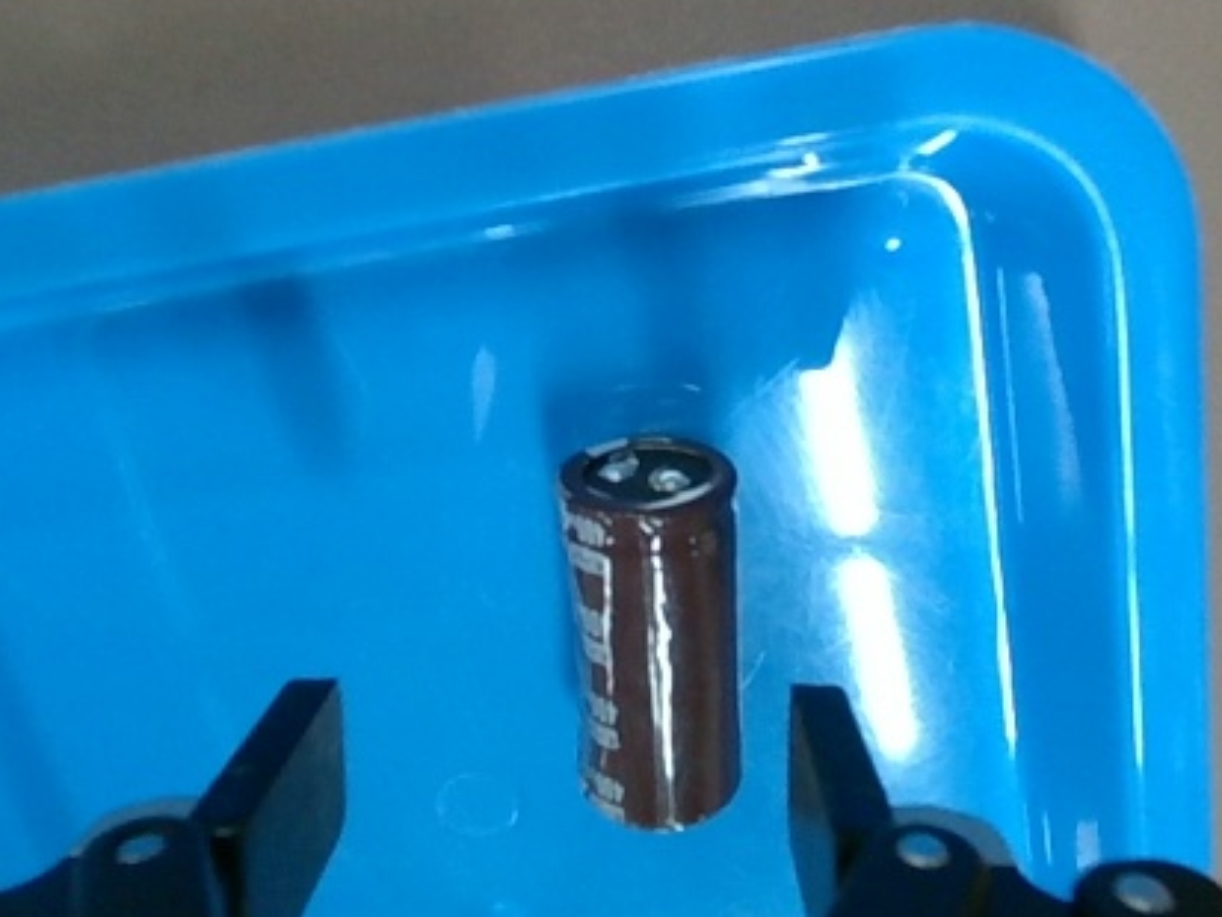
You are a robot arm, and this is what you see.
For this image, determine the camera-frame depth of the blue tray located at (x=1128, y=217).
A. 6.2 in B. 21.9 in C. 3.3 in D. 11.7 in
A

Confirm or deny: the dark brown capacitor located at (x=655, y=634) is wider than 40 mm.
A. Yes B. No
B

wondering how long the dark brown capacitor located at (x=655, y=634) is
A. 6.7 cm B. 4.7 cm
A

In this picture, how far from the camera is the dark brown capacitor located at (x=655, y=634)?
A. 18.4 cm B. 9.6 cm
A

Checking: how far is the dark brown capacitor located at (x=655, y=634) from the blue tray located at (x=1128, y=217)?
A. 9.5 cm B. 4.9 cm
A

